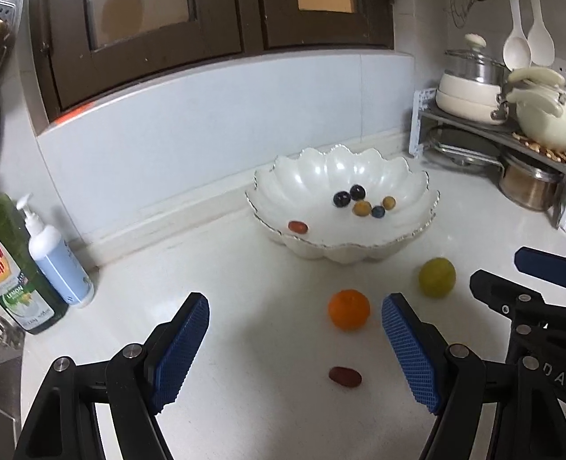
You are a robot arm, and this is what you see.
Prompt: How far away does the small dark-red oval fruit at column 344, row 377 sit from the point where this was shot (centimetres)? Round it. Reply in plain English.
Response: Around 23 centimeters.

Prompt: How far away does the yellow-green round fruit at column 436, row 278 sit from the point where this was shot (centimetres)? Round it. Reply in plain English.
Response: Around 28 centimeters.

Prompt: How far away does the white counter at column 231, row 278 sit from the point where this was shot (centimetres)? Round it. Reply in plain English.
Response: Around 36 centimeters.

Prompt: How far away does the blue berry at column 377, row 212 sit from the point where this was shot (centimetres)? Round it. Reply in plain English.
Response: Around 41 centimeters.

